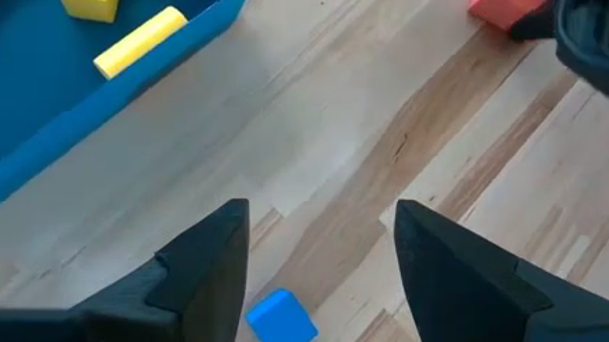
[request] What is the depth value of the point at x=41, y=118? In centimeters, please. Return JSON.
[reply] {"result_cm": 28.2}
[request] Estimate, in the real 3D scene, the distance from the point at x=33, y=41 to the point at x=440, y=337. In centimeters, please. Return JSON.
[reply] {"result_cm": 30.9}
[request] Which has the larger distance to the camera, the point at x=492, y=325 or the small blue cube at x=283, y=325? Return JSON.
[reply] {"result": "small blue cube at x=283, y=325"}
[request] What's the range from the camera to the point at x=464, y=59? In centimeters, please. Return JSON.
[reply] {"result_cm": 36.2}
